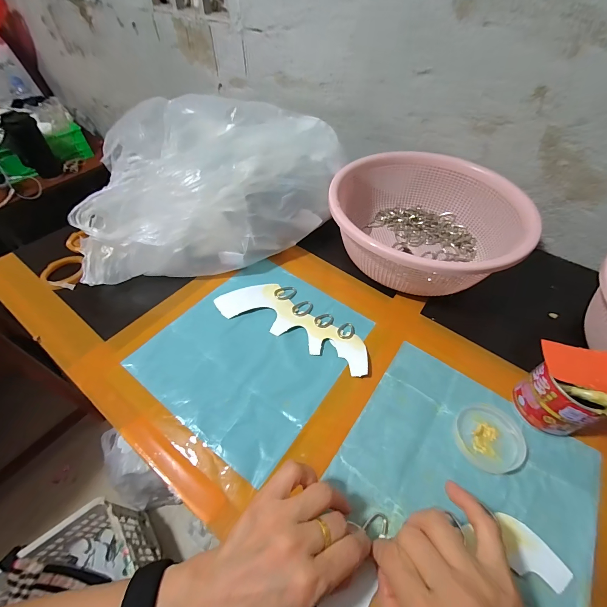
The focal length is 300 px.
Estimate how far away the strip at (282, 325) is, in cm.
41.2
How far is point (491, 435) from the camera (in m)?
0.32
